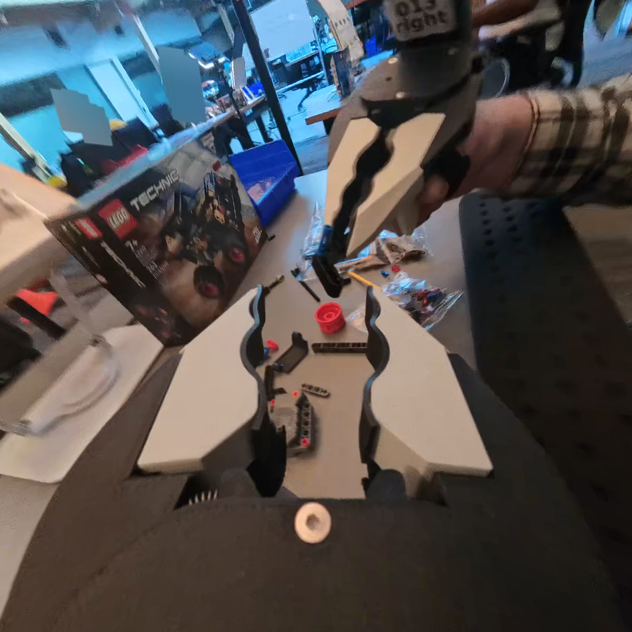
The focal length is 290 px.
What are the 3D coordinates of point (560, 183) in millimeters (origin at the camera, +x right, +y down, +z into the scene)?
(221, -118, 264)

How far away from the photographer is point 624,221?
1249mm

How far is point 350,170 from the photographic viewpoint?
0.19 meters

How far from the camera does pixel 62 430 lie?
34.8 cm

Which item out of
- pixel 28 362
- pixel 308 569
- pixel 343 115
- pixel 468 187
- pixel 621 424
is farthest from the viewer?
pixel 28 362

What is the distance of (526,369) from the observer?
0.680ft

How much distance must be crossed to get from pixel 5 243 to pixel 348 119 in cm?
36.6

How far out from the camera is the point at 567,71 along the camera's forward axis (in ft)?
5.00

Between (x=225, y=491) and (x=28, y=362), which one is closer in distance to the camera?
(x=225, y=491)

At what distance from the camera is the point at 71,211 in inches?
11.03

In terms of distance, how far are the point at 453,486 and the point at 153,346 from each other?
1.444 feet

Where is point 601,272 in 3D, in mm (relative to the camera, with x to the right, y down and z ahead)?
(1082, -163, 1106)

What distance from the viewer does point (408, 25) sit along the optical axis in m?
0.19

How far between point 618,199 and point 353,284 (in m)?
0.26

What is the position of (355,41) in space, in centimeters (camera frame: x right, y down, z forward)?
(25.2, -171.8, 185.3)

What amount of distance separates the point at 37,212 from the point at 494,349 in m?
0.50

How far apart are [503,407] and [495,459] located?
0.056ft

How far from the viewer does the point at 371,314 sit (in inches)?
4.61

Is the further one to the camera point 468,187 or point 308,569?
point 468,187

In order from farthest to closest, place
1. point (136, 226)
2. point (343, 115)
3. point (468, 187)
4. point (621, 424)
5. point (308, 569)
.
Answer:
point (136, 226) → point (468, 187) → point (343, 115) → point (621, 424) → point (308, 569)

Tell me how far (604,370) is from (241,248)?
44.5 cm

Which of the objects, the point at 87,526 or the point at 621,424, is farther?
the point at 621,424

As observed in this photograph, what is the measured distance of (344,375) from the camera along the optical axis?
280 millimetres
